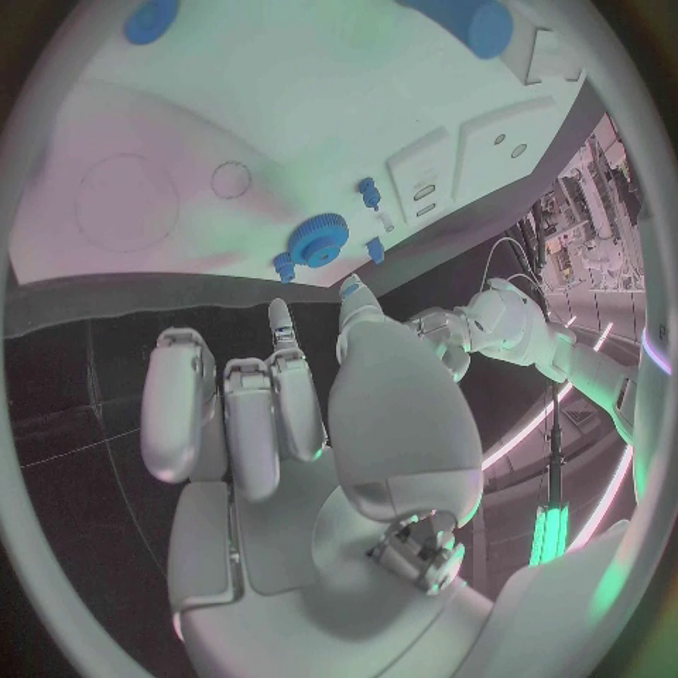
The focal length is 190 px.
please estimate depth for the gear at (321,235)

About 0.15 metres

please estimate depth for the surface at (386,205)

About 0.16 metres

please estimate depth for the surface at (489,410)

About 0.89 metres

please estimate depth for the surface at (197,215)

About 0.09 metres

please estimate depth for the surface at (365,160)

About 0.11 metres

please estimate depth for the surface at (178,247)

About 0.10 metres

